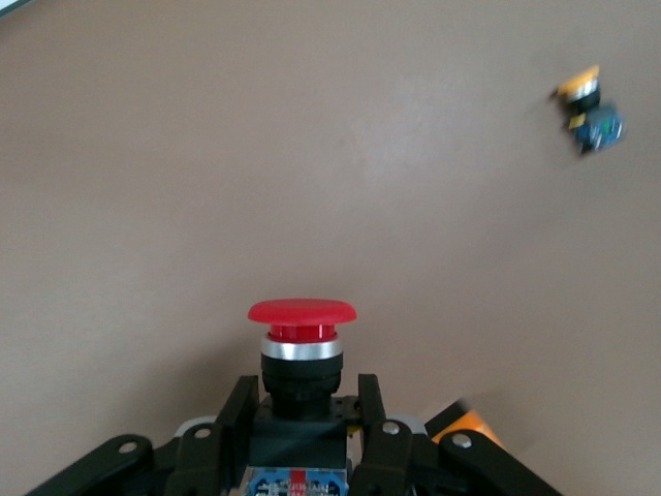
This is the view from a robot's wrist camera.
How far from the camera would you say pixel (170, 259) is? Round it. Spell it out.
Seventeen inches

Pixel (596, 145) is how far from the camera? Round it. Spell it out.
Sixteen inches

Is the camera closer to pixel (643, 339) than to the button at (301, 357)? Not visible? Then just say NOT_FOUND.
No

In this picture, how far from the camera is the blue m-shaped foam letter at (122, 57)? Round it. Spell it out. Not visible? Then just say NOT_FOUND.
NOT_FOUND

